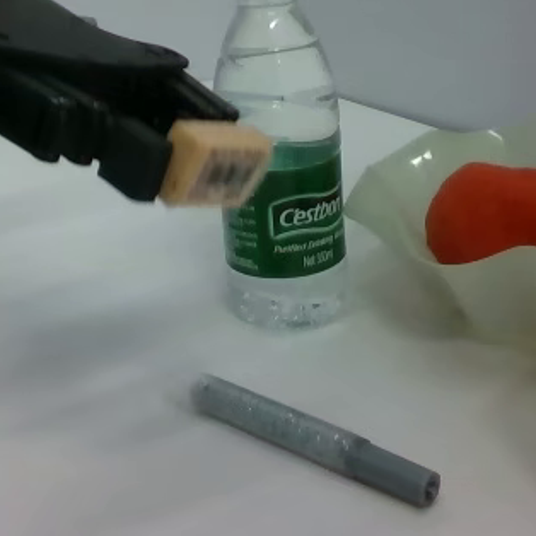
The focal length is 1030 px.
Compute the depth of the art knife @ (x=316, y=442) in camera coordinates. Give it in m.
0.383 metres
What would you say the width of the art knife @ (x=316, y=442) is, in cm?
1.5 centimetres
